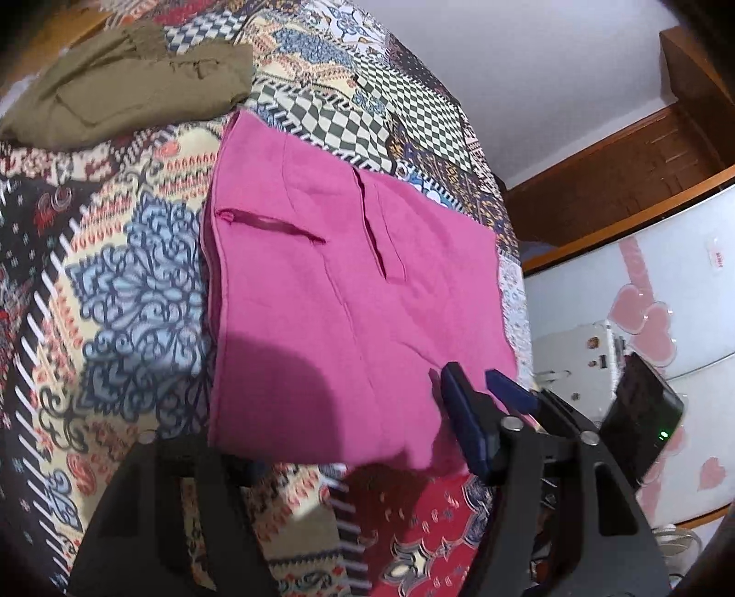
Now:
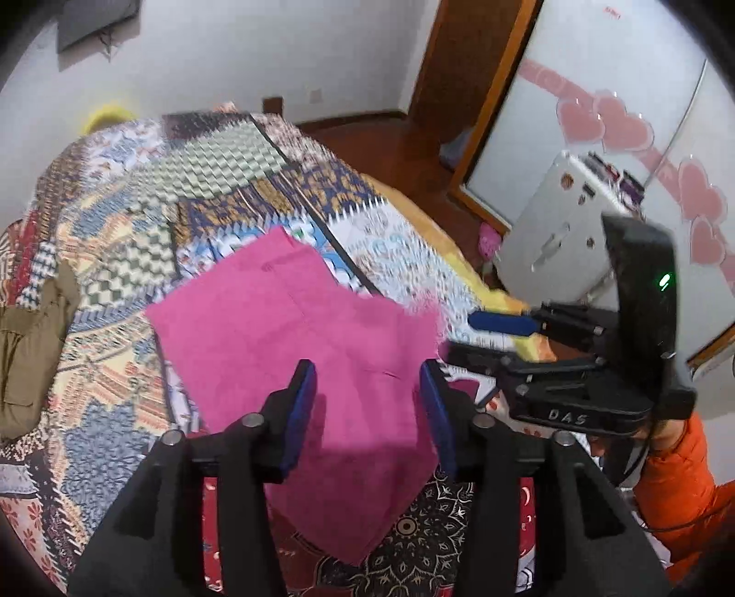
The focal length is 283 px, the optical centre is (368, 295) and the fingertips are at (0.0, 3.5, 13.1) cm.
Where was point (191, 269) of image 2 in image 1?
[401, 185]
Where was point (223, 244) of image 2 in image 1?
[429, 190]
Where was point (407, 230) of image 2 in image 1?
[521, 297]
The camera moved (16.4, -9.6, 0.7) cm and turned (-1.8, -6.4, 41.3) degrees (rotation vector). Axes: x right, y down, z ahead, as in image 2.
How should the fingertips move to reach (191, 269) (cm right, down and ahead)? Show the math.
In image 1: (401, 185)
Lens distortion: too large to triangulate
Depth by eye ≈ 25.7 cm
Right of the camera ≈ -18.8 cm
Down from the camera ≈ -2.8 cm
Offset = (right, down, depth) - fingertips = (-18.8, -2.8, 25.7) - (0.0, 3.5, 13.1) = (-18.8, -6.3, 12.6) cm
Between the fingers? no
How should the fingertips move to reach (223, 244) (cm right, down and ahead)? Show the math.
In image 1: (429, 190)
Lens distortion: too large to triangulate
Depth by eye ≈ 28.2 cm
Right of the camera ≈ -16.2 cm
Down from the camera ≈ -5.8 cm
Offset = (right, down, depth) - fingertips = (-16.2, -5.8, 28.2) - (0.0, 3.5, 13.1) = (-16.2, -9.3, 15.1) cm
Between the fingers? no
